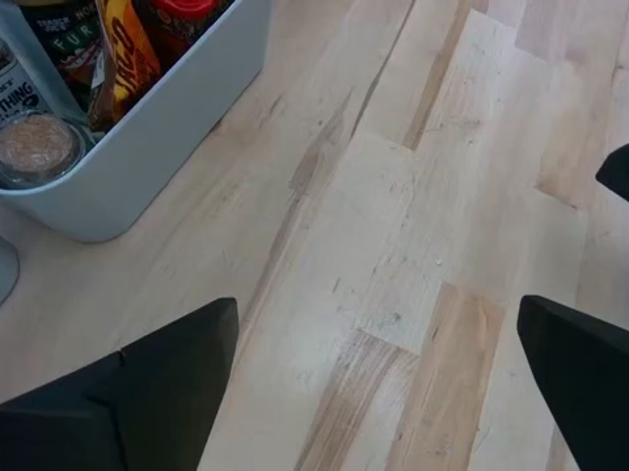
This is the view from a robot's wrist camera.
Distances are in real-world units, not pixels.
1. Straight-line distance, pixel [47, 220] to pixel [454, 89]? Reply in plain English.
The straight-line distance between pixel [47, 220] and pixel [454, 89] is 0.270 meters.
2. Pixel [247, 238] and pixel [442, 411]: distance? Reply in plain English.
In the real scene, pixel [247, 238] and pixel [442, 411] are separated by 0.147 meters, point to point.
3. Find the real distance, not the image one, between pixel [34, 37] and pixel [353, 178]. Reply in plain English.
Measured in 3D, the distance from pixel [34, 37] to pixel [353, 178] is 0.176 meters.
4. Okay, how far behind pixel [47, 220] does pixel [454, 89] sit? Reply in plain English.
Along the optical axis, pixel [454, 89] lies beyond pixel [47, 220] by 0.118 meters.
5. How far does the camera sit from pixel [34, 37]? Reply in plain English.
From the viewpoint of this photo, pixel [34, 37] is 0.194 meters away.
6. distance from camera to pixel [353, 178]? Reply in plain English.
Pixel [353, 178] lies at roughly 0.274 meters from the camera.
